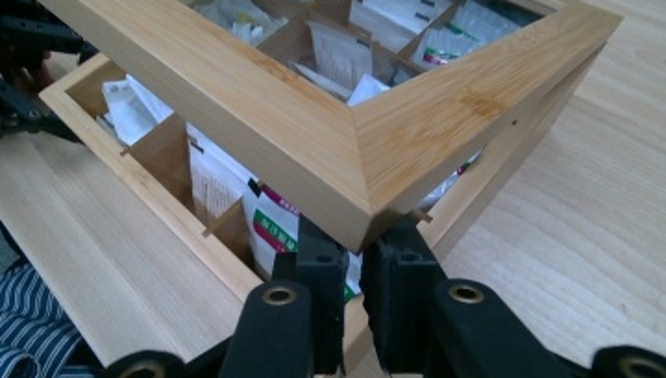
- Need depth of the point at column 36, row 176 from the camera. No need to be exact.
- 29 centimeters
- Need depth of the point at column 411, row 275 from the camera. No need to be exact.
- 7 centimeters
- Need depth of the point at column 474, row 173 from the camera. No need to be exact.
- 18 centimeters
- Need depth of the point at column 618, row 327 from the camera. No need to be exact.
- 22 centimeters
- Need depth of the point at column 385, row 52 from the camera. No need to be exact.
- 23 centimeters
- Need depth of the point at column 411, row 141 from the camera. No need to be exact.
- 9 centimeters
